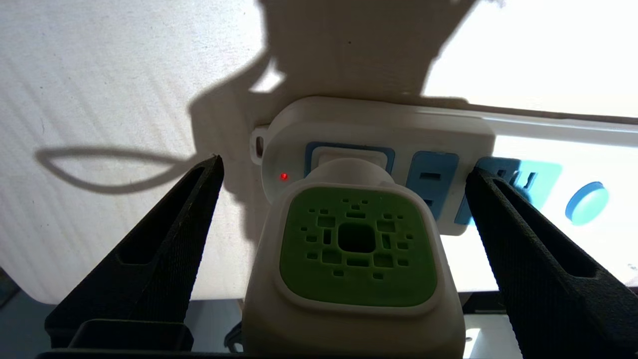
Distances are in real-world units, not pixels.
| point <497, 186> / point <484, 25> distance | 6.6 cm |
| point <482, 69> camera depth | 14.2 cm |
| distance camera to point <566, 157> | 13.6 cm |
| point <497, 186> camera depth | 12.8 cm |
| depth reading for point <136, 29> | 13.6 cm |
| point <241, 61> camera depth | 14.3 cm |
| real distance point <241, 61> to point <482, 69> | 10.6 cm |
